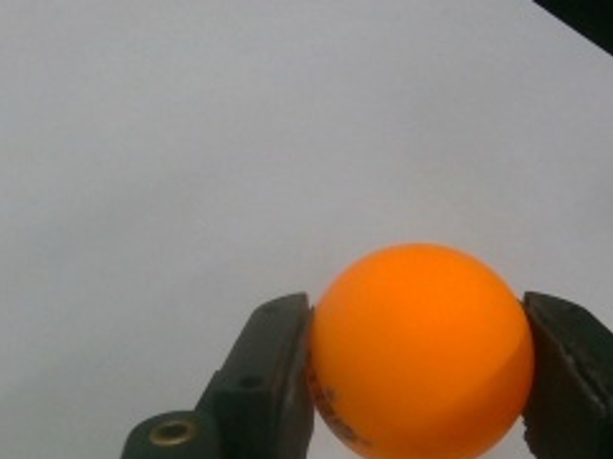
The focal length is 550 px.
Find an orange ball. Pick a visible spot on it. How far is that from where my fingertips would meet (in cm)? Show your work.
Where the fingertips would meet: pixel (409, 340), depth ~ 11.4 cm
Orange ball: pixel (419, 371), depth ~ 7.3 cm
Ahead = object depth - fingertip depth = 7.3 - 11.4 = -4.1 cm
Right of the fingertips ~ -0.2 cm
Down from the fingertips ~ 0.1 cm
Total distance = sqrt(ahead**2 + right**2 + down**2) = sqrt((-4.1)**2 + (-0.2)**2 + 0.1**2) = 4.1 cm
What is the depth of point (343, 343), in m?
0.077
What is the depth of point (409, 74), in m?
0.342
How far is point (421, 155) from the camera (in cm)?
29.8
